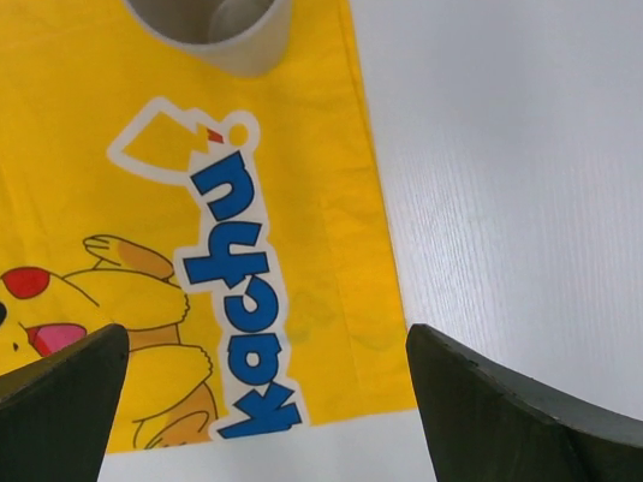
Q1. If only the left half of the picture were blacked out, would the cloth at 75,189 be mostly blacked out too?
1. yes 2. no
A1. 1.

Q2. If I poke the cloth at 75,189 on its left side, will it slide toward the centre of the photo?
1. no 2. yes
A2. 2.

